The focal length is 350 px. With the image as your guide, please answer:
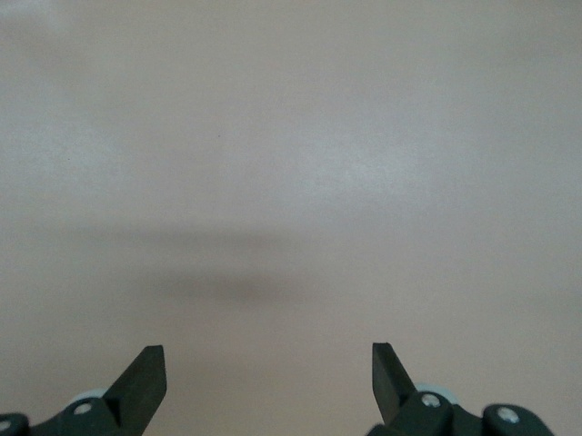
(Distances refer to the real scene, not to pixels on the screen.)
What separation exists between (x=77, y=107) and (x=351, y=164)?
45.4 cm

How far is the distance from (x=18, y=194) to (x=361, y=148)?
1.870 ft

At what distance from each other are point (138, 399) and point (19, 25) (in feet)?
2.27

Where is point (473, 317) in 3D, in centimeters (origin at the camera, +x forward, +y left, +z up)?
(57.5, -29.6, -16.1)

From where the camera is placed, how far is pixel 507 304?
1.876 ft

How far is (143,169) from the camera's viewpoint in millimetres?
572

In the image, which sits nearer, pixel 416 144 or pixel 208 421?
pixel 416 144

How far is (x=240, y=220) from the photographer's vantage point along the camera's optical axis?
1.881 feet

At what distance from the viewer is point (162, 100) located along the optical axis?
0.56m

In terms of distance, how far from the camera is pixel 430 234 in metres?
0.57

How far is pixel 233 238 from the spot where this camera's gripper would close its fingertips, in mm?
422

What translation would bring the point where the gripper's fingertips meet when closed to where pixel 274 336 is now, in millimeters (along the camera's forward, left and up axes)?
(421, 21, -135)

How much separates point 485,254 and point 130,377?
57.9cm

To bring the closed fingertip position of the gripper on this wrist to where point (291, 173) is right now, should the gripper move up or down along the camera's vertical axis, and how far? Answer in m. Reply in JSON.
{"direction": "up", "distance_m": 0.133}

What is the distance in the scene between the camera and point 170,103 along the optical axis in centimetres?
56.4

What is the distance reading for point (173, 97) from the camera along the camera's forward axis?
563 mm

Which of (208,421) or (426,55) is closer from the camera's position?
(426,55)

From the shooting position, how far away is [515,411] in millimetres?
95

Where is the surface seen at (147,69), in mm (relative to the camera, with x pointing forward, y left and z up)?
(561, 234, 241)

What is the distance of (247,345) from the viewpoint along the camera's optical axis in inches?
23.11

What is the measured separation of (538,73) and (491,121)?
102 mm

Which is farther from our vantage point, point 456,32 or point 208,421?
point 208,421

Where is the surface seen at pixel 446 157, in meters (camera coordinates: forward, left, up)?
(0.559, -0.244, 0.099)

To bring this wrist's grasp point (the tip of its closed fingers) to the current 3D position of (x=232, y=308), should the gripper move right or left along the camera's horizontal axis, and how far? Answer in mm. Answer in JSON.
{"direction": "left", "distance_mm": 90}

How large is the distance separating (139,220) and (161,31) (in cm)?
30.6
